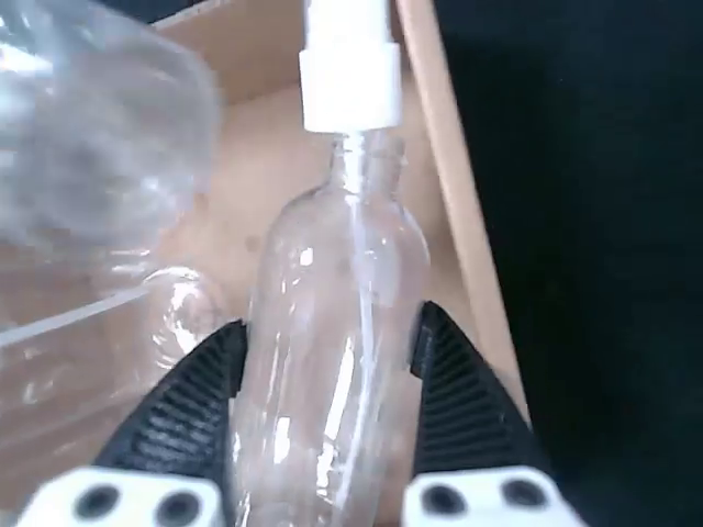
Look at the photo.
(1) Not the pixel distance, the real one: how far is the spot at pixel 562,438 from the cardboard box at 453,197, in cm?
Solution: 9.0 centimetres
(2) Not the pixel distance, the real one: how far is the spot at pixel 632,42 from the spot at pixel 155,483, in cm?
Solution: 15.5 centimetres
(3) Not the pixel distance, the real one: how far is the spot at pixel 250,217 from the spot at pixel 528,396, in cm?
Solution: 10.5 centimetres
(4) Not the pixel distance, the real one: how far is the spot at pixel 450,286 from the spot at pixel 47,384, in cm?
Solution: 14.3 centimetres
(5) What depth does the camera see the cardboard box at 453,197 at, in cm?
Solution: 10.2 centimetres
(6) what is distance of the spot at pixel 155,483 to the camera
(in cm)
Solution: 7.8 centimetres
